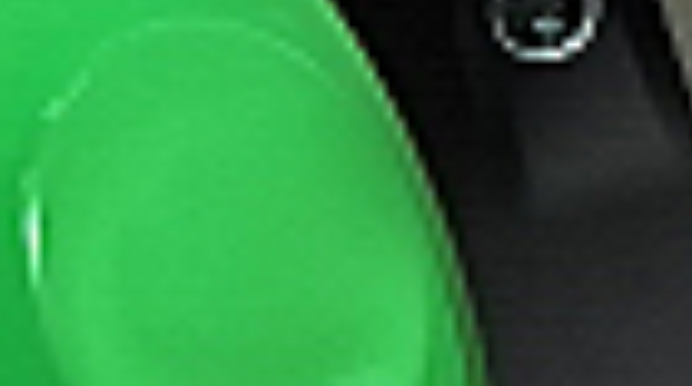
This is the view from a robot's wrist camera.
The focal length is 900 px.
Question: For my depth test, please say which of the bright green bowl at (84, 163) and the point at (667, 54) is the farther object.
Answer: The point at (667, 54), by depth.

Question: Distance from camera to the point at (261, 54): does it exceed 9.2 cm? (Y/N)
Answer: Y

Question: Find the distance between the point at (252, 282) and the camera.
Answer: 18.5 cm.

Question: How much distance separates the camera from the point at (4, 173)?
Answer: Approximately 19.9 cm.

